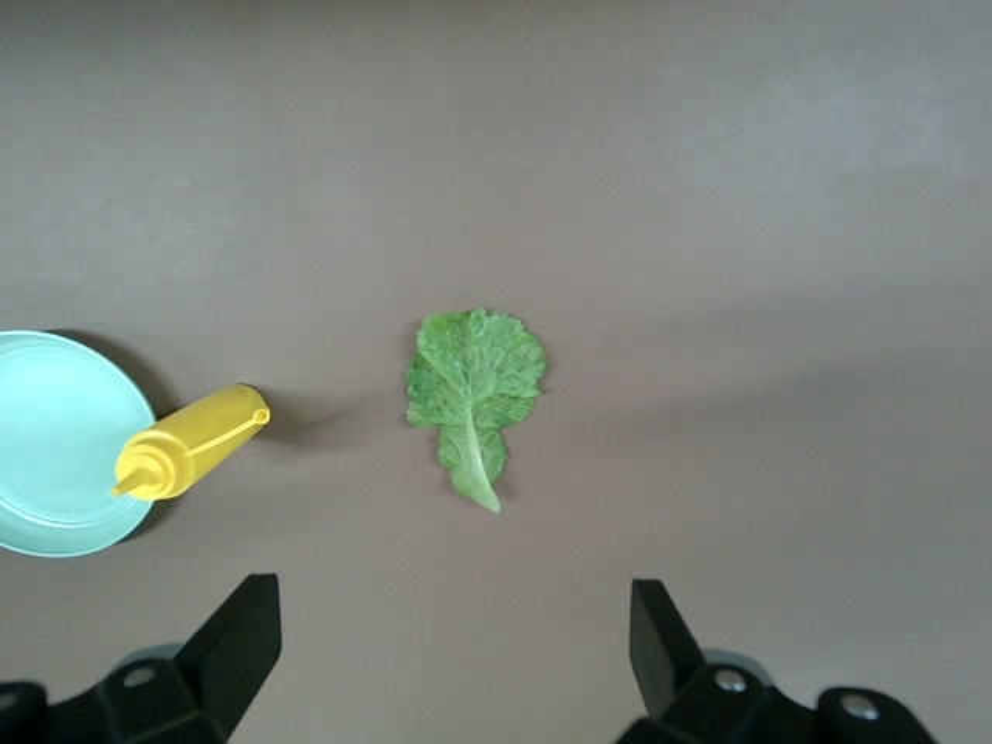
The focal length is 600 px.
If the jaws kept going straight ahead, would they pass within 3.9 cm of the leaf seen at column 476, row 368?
yep
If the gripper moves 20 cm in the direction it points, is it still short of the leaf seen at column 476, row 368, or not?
yep
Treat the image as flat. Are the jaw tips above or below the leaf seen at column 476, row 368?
below
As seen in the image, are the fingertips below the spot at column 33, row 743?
nope
